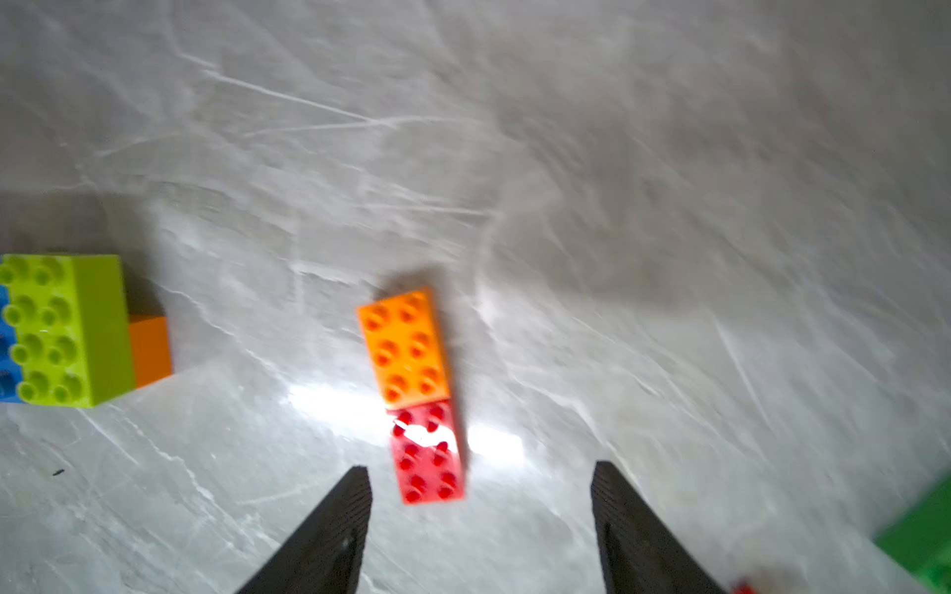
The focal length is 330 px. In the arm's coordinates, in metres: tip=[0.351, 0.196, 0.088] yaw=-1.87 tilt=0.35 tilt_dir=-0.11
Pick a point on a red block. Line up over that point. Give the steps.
Red block: at (427, 463)
Spot straight below the gripper: (485, 379)
Gap right in the image ≈ -0.027 m
Gap up in the image ≈ -0.034 m
Image right, in the arm's axes = (cos(yaw), sin(yaw)) = (cos(-1.87), sin(-1.87)) = (-0.295, -0.956)
Image up, in the arm's axes = (-sin(yaw), cos(yaw)) = (0.956, -0.295)
Move = gap right × image right + gap up × image up = -0.027 × (-0.295, -0.956) + (-0.034) × (0.956, -0.295) = (-0.025, 0.036) m
New position = tip + move = (0.351, 0.196) + (-0.025, 0.036) = (0.326, 0.232) m
Length of the move = √((-0.025)² + 0.036²) = 0.044 m
Lined up before moving (within 0.02 m)? 0.044 ≥ 0.02, so no
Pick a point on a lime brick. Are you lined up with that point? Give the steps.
Lime brick: at (80, 355)
Spot straight below the gripper: (485, 379)
Gap right in the image ≈ -0.177 m
Gap up in the image ≈ 0.018 m
Image right, in the arm's axes = (cos(yaw), sin(yaw)) = (cos(-1.87), sin(-1.87)) = (-0.295, -0.956)
Image up, in the arm's axes = (-sin(yaw), cos(yaw)) = (0.956, -0.295)
Move = gap right × image right + gap up × image up = -0.177 × (-0.295, -0.956) + 0.018 × (0.956, -0.295) = (0.069, 0.164) m
New position = tip + move = (0.351, 0.196) + (0.069, 0.164) = (0.420, 0.360) m
Length of the move = √(0.069² + 0.164²) = 0.178 m
Lined up (within 0.02 m)? 0.178 ≥ 0.02, so no
